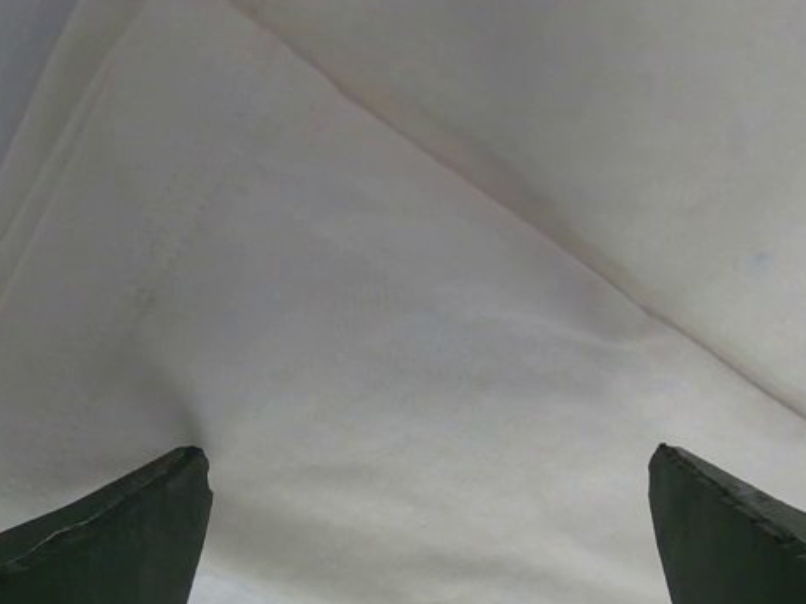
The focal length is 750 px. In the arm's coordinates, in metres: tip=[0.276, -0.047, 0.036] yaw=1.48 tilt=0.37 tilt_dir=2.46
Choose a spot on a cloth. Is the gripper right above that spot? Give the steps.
Cloth: at (256, 292)
Spot straight below the gripper: (416, 415)
Error right in the picture ≈ -0.030 m
Error up in the picture ≈ 0.032 m
Picture right, in the arm's axes = (cos(yaw), sin(yaw)) = (cos(1.48), sin(1.48)) = (0.091, 0.996)
Picture up, in the arm's axes = (-sin(yaw), cos(yaw)) = (-0.996, 0.091)
Move = error right * picture right + error up * picture up = -0.030 * (0.091, 0.996) + 0.032 * (-0.996, 0.091) = (-0.035, -0.027) m
Goal = tip + move = (0.276, -0.047) + (-0.035, -0.027) = (0.241, -0.074) m
Distance to move = sqrt((-0.035)^2 + (-0.027)^2) = 0.044 m
Lined up (within 0.02 m)? 0.044 >= 0.02, so no
